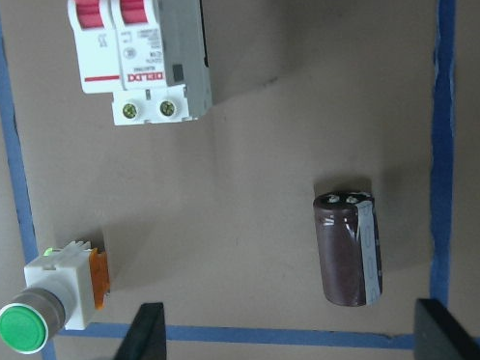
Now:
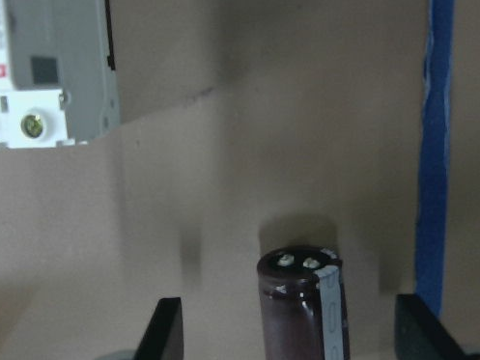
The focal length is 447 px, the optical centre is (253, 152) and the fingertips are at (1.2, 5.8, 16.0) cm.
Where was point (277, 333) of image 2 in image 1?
[329, 247]
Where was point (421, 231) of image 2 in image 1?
[434, 177]
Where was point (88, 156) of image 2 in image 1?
[190, 129]
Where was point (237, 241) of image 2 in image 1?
[297, 188]
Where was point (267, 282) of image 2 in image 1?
[320, 213]
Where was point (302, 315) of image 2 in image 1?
[346, 234]
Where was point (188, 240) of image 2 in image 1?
[262, 188]
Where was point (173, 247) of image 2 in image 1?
[250, 193]
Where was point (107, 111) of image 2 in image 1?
[205, 96]
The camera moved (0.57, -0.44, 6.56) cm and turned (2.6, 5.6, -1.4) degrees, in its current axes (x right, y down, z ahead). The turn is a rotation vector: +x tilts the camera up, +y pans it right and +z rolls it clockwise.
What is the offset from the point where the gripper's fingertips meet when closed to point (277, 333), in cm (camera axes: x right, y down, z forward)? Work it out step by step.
Match in image 1: (329, 247)
Lens distortion: small
Without the rotation = (329, 247) rotated by (-2.6, -5.6, 1.4) degrees = (283, 269)
Disparity in y = 269 - 333 = -64 px
Pixels from centre = 269 - 152 = 117 px
Depth = (focal length * move down - pixels from centre * move ahead) / disparity = (447 * (-0.44) - 117 * 6.56) / (-64) = (-196.68 - 767.52) / (-64) = -964.2 / (-64) = 15.1 cm
Right of the camera = (x - centre x) * depth / focal length = (277 - 253) * 15.1 / 447 = 0.8 cm
Down from the camera = (y - centre y) * depth / focal length = (333 - 152) * 15.1 / 447 = 6.1 cm
Offset = (right, down, depth) - fingertips = (0.8, 6.1, 15.1) - (1.2, 5.8, 16.0) = (-0.4, 0.3, -0.9) cm
Would the fingertips close on that exact spot? yes
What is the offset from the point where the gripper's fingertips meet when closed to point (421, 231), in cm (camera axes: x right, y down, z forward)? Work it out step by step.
Match in image 1: (434, 177)
Lens distortion: small
Without the rotation = (434, 177) rotated by (-2.6, -5.6, 1.4) degrees = (385, 200)
Disparity in x = 385 - 421 = -36 px
Pixels from centre = 385 - 253 = 132 px
Depth = (focal length * move right - pixels from centre * move ahead) / disparity = (447 * 0.57 - 132 * 6.56) / (-36) = (254.79 - 865.92) / (-36) = -611.13 / (-36) = 17.0 cm
Right of the camera = (x - centre x) * depth / focal length = (421 - 253) * 17.0 / 447 = 6.4 cm
Down from the camera = (y - centre y) * depth / focal length = (231 - 152) * 17.0 / 447 = 3.0 cm
Offset = (right, down, depth) - fingertips = (6.4, 3.0, 17.0) - (1.2, 5.8, 16.0) = (5.2, -2.8, 1.0) cm
Would the fingertips close on that exact spot? no
